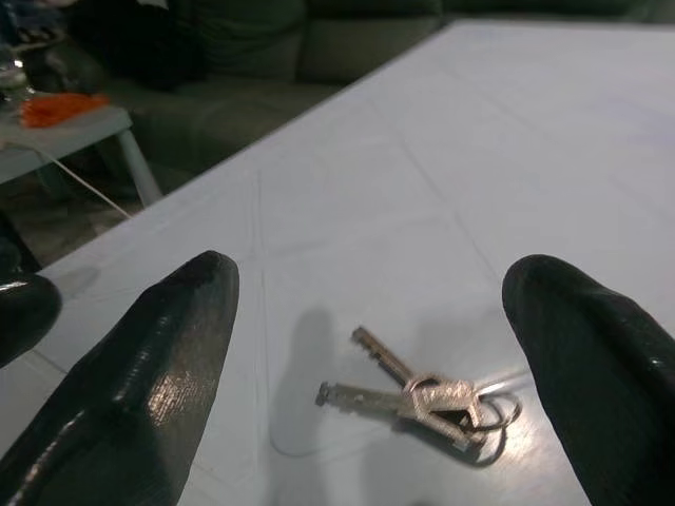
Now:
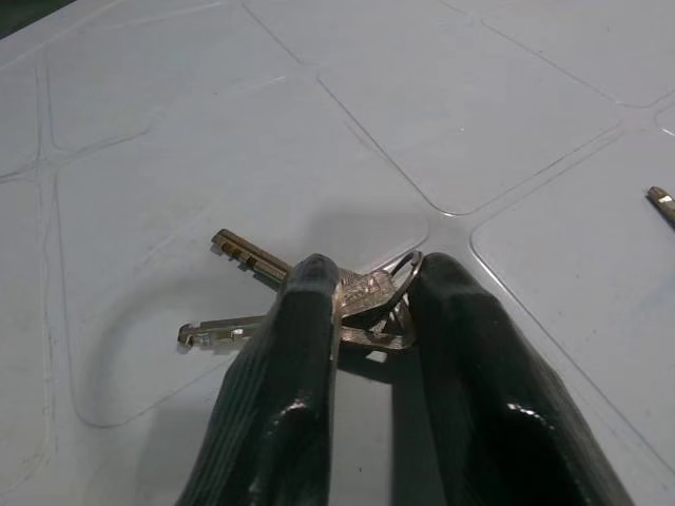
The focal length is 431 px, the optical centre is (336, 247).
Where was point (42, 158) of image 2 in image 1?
[255, 253]
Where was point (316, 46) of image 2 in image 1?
[454, 186]
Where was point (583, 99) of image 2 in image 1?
out of view
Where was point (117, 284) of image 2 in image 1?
[299, 353]
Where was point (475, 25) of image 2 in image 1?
[595, 179]
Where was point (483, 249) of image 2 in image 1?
hidden
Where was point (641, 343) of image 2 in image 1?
out of view
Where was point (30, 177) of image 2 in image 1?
[247, 266]
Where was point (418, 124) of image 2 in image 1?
hidden
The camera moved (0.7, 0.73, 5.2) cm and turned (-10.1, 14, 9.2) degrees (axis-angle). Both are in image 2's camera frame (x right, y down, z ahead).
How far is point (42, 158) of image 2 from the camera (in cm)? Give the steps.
Match in image 1: (255, 253)
Lens distortion: small
Without the rotation = (255, 253) rotated by (10.1, -14, -9.2) degrees = (133, 197)
Parallax in x = 133 - 42 = 91 px
Pixels from centre = 133 - 336 = -203 px
Depth = (focal length * move right - pixels from centre * move ahead) / parallax = (431 * 0.7 - (-203) * 5.2) / 91 = (301.7 - (-1055.6)) / 91 = 1357.3 / 91 = 14.9 cm
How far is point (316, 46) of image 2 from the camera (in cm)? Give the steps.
Match in image 1: (454, 186)
Lens distortion: small
Without the rotation = (454, 186) rotated by (10.1, -14, -9.2) degrees = (331, 99)
Parallax in y = 99 - 46 = 53 px
Pixels from centre = 99 - 247 = -148 px
Depth = (focal length * move down - pixels from centre * move ahead) / parallax = (431 * 0.73 - (-148) * 5.2) / 53 = (314.63 - (-769.6)) / 53 = 1084.23 / 53 = 20.5 cm
